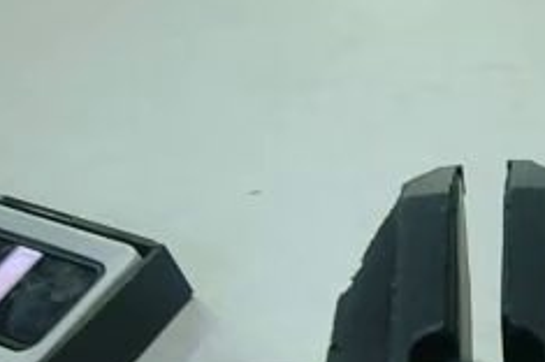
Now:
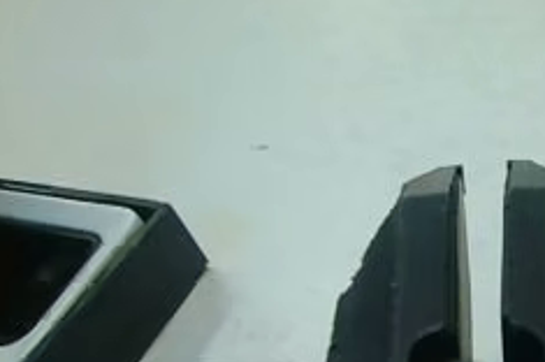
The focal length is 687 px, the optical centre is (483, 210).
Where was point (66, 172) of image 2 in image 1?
[88, 193]
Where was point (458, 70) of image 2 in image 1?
[434, 139]
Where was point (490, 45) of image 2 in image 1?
[467, 118]
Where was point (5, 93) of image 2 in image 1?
[46, 110]
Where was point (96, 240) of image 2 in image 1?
[100, 268]
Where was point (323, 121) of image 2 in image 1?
[311, 173]
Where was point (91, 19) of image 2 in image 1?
[128, 46]
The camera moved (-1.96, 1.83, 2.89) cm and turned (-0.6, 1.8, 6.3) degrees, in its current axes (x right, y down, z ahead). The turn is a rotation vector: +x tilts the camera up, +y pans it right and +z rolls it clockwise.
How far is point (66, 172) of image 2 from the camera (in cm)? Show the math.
Match in image 1: (88, 193)
Lens distortion: small
With the camera's turn undone = (88, 193) rotated by (0.6, -1.8, -6.3) degrees = (59, 231)
Disparity in y = 231 - 172 = 59 px
Pixels from centre = 231 - 210 = 21 px
Depth = (focal length * move down - pixels from centre * move ahead) / disparity = (687 * 1.83 - 21 * 2.89) / 59 = (1257.21 - 60.69) / 59 = 1196.52 / 59 = 20.3 cm
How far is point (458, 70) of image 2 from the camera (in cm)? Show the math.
Match in image 1: (434, 139)
Lens distortion: small
With the camera's turn undone = (434, 139) rotated by (0.6, -1.8, -6.3) degrees = (404, 139)
Disparity in y = 139 - 70 = 69 px
Pixels from centre = 139 - 210 = -71 px
Depth = (focal length * move down - pixels from centre * move ahead) / disparity = (687 * 1.83 - (-71) * 2.89) / 69 = (1257.21 - (-205.19)) / 69 = 1462.4 / 69 = 21.2 cm
